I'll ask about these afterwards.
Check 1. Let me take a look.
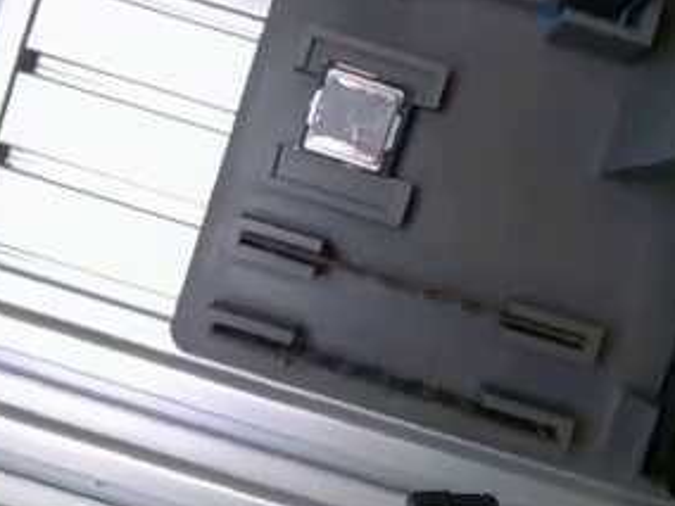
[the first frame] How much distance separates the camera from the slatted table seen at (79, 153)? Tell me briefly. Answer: Maybe 38.2 cm.
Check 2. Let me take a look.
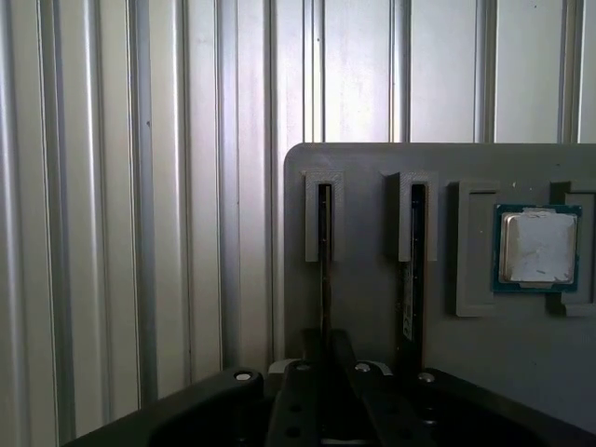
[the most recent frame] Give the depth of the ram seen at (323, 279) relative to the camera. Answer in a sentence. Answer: I'd estimate 16.4 cm.
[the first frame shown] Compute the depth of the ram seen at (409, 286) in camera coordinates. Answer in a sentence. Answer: The camera is 36.7 cm from the ram seen at (409, 286).
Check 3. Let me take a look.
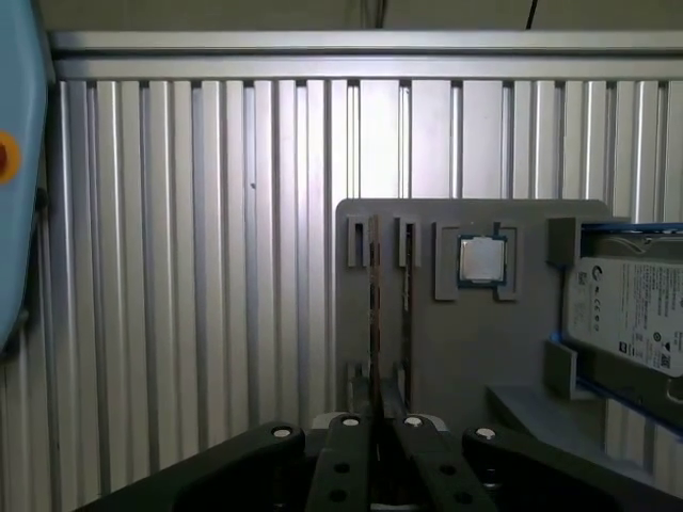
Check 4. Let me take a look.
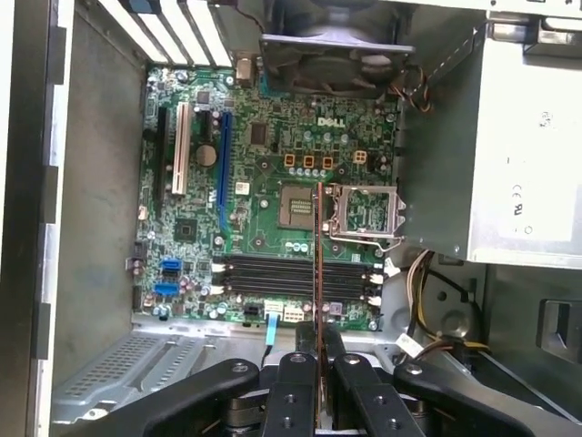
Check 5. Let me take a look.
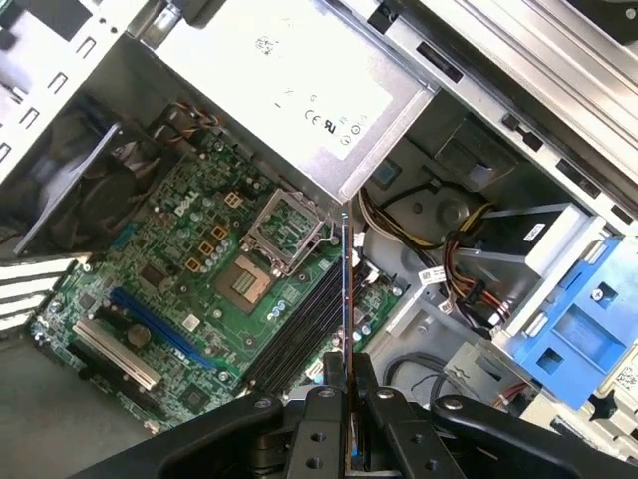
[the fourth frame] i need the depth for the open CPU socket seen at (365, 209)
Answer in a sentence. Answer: The open CPU socket seen at (365, 209) sits about 35.1 cm away.
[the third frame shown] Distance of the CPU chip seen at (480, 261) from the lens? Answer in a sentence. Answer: The camera is 30.6 cm from the CPU chip seen at (480, 261).
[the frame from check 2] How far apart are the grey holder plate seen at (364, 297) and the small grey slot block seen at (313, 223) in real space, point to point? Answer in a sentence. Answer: The distance is about 4.2 cm.
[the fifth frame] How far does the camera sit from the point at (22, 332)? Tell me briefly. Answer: Looks like 34.9 cm.
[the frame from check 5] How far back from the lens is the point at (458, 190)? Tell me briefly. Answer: Depth: 35.8 cm.
